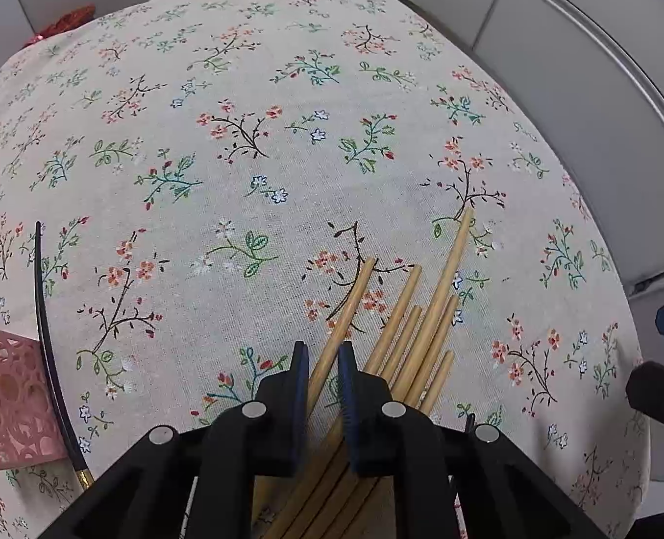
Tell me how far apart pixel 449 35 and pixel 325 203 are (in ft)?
3.107

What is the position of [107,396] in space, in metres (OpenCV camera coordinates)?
(-0.108, 0.061, 0.106)

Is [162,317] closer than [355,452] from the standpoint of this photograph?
No

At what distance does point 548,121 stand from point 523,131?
55.1 centimetres

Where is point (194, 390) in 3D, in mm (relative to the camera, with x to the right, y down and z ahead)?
(-59, 52, 114)

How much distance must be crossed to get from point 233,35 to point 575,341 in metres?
0.341

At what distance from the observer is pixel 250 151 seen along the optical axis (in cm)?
15.4

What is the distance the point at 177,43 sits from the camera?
18.6cm

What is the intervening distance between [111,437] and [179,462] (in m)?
0.085

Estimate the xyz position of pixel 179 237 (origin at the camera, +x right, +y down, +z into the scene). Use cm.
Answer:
(-7.5, -1.6, 13.5)

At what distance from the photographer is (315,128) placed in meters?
0.163

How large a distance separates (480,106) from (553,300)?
0.150m

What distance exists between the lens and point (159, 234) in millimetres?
135

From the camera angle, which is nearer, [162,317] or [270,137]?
[162,317]

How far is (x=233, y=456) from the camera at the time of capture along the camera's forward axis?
5.8cm

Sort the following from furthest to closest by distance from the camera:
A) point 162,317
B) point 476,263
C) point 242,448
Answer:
point 476,263 > point 162,317 > point 242,448

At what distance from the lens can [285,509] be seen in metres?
0.098

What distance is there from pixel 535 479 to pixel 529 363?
0.322 ft

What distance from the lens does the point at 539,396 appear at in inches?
4.83

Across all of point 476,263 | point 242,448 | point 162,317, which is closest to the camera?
point 242,448

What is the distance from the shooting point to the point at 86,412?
0.332ft

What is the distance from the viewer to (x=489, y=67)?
606 millimetres

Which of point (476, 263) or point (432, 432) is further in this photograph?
point (476, 263)
